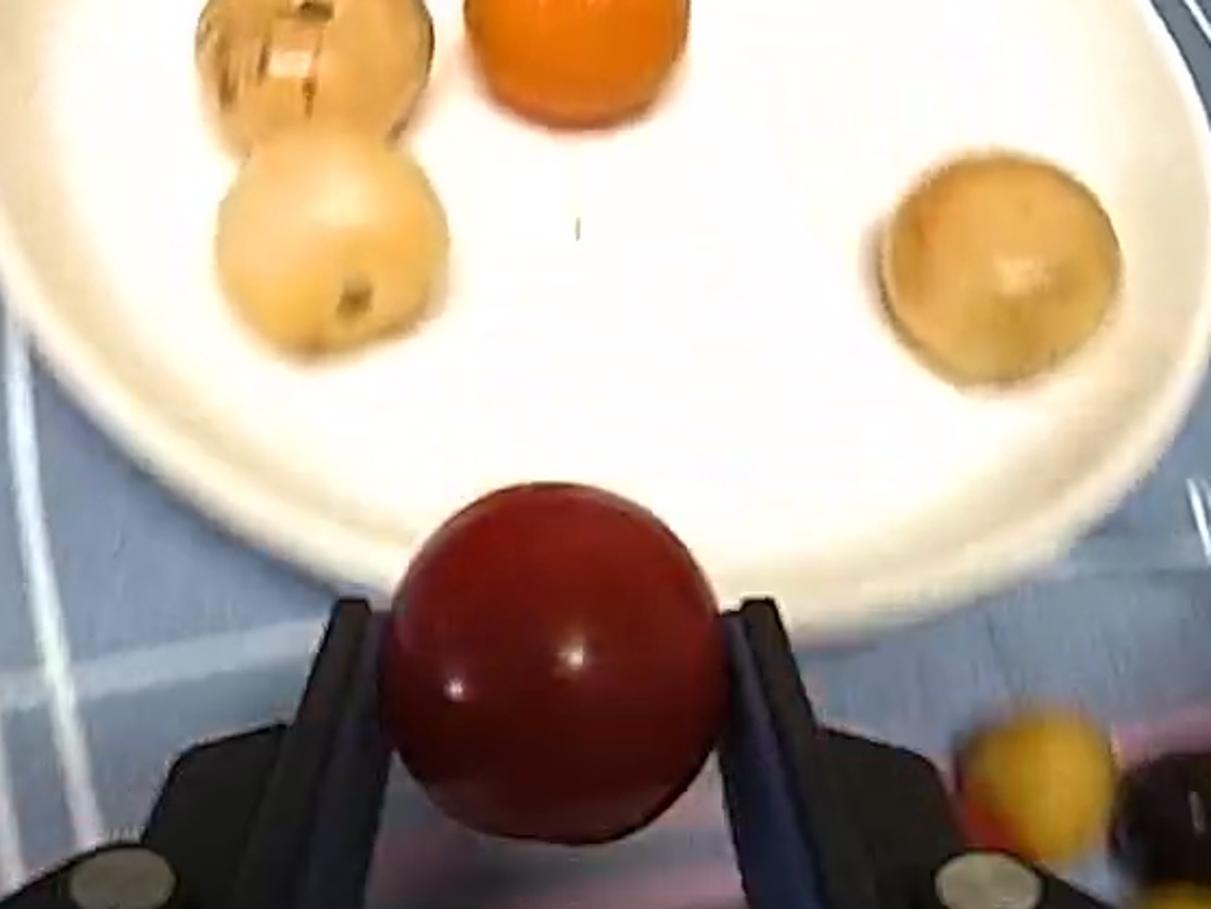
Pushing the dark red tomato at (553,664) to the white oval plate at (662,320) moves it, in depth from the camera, farther
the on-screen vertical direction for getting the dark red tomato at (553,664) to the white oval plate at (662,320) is up
